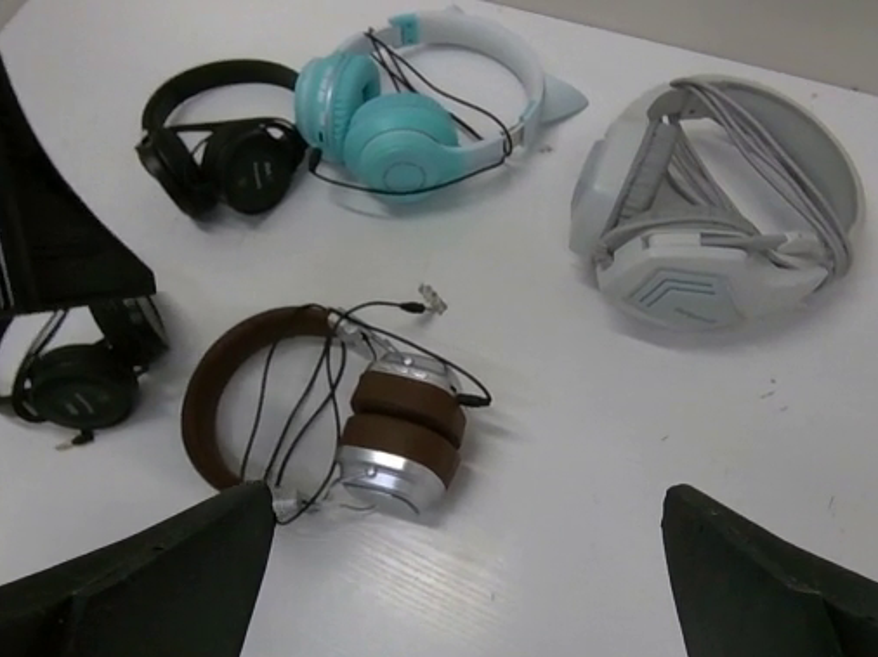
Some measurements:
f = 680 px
Would a 0.14 metres advance of the TCP along its approach vector fall short of the brown headband at (x=292, y=321)? True or false?
True.

How far is the black earcup at (x=80, y=389) from the end effector fingertips?
From the end effector fingertips to the black earcup at (x=80, y=389) it is 0.43 metres.

Sideways, where's the brown headband at (x=292, y=321) compared to the fingertips?
Centering the tool tip on the brown headband at (x=292, y=321) calls for a sideways translation of 0.14 metres to the left.

